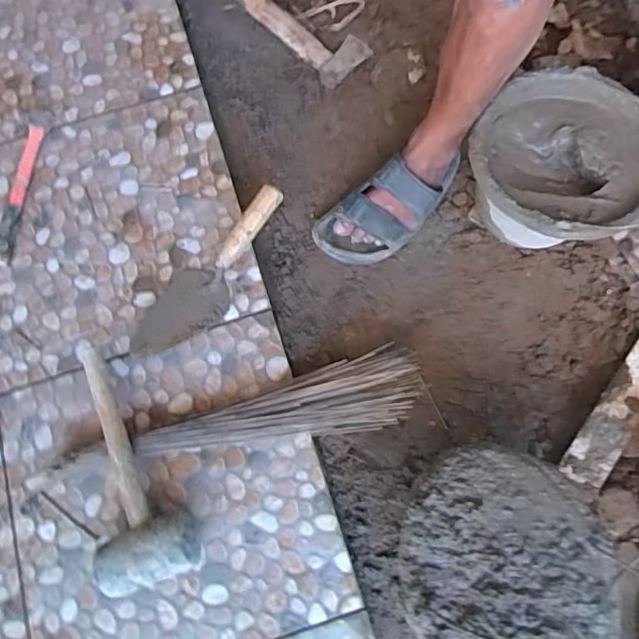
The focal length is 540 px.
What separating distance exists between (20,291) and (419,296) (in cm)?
58.4

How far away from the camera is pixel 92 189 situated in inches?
32.42

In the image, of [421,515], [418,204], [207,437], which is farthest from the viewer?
[418,204]

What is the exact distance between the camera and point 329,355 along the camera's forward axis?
0.771m

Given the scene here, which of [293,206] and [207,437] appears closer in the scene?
[207,437]

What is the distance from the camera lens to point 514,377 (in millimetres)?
777

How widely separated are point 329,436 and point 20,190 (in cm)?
60.0

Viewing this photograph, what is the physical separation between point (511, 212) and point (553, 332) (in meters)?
0.230

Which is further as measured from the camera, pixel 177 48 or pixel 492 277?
pixel 177 48

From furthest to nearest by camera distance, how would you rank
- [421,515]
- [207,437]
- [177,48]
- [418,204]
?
[177,48] → [418,204] → [207,437] → [421,515]

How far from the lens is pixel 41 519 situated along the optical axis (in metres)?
0.702

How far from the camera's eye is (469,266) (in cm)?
81.0

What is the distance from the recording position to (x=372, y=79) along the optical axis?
0.902 meters

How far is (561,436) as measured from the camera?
737mm

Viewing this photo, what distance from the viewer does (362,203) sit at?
2.546 feet

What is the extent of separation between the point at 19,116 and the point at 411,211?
63.7 cm

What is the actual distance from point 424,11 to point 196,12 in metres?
0.397

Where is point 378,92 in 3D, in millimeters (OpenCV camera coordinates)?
(98, -376, 892)

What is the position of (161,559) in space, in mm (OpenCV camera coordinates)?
(-181, 274, 616)

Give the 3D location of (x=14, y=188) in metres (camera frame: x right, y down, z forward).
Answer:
(-0.467, -0.200, 0.825)

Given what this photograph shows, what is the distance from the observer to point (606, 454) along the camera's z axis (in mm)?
701

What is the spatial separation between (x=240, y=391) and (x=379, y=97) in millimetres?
530
